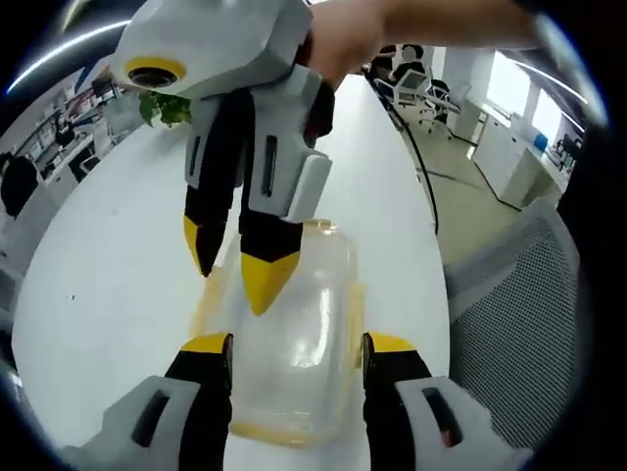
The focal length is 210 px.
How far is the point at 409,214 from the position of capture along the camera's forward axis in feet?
0.97

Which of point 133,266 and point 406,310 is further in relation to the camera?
point 133,266

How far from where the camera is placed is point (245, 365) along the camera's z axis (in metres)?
0.17

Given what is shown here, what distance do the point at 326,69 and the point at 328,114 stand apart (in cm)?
2.5

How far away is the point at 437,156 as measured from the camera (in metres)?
2.03

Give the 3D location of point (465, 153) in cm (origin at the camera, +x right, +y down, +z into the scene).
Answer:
(233.5, -123.5, 221.4)

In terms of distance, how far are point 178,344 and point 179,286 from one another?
7.6 centimetres

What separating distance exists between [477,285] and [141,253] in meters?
0.48

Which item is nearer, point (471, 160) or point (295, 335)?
point (295, 335)

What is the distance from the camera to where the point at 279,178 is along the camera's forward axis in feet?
0.29

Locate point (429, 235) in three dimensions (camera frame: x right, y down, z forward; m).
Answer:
(0.180, -0.002, 0.269)

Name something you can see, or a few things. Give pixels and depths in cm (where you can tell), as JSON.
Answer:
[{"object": "white table", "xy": [108, 255]}, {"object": "clear plastic food container", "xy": [293, 334]}, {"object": "potted plant", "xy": [165, 106], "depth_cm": 38.8}, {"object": "mesh chair", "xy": [510, 323]}]

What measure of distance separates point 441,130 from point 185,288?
386.6 centimetres

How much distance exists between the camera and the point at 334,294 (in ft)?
0.72

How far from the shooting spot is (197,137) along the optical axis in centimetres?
10.7

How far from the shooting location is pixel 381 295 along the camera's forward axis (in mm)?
218

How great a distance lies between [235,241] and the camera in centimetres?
26.4

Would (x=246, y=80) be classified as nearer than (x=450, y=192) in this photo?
Yes
